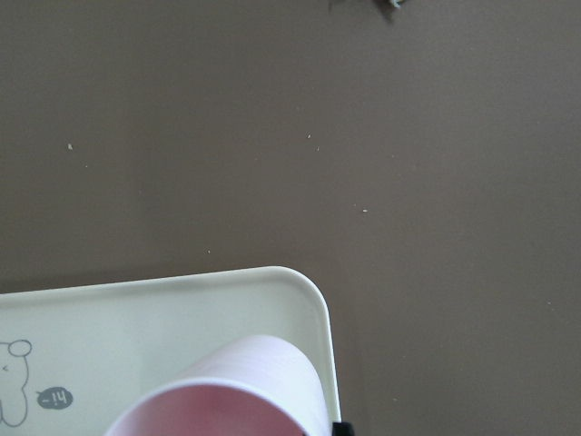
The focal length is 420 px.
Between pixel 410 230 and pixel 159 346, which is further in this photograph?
pixel 159 346

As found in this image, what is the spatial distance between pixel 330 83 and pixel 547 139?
0.457 feet

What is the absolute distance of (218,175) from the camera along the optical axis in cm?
28.7

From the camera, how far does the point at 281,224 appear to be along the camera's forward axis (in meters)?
0.28

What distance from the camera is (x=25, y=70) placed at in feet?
1.01

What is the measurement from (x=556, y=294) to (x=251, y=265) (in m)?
0.19

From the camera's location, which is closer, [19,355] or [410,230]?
[410,230]

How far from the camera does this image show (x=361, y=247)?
273mm

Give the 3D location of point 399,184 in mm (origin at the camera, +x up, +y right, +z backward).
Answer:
(20, 70, -270)

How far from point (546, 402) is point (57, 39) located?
16.15 inches

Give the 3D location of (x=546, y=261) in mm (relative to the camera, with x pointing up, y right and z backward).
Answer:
(-27, 157, -258)

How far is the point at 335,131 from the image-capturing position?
0.28m

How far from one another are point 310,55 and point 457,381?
0.755 feet

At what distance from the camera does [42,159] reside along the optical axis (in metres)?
0.30

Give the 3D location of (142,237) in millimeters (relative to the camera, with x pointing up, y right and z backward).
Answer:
(-15, -105, -294)

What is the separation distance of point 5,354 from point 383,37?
34.7 cm

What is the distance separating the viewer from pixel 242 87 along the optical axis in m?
0.28

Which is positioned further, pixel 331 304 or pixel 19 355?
pixel 19 355

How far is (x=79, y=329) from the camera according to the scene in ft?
0.98

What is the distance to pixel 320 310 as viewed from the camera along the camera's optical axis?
0.886ft

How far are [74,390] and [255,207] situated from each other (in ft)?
0.60
